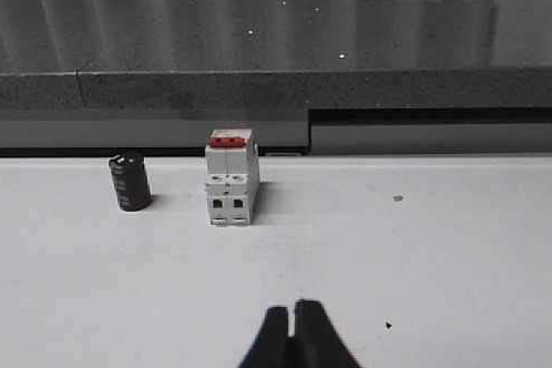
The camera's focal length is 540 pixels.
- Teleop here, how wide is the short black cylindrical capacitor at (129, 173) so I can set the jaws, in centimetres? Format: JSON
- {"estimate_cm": 2.8}
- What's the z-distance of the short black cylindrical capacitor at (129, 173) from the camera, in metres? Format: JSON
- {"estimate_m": 0.479}
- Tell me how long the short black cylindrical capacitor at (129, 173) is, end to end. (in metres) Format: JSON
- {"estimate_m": 0.052}
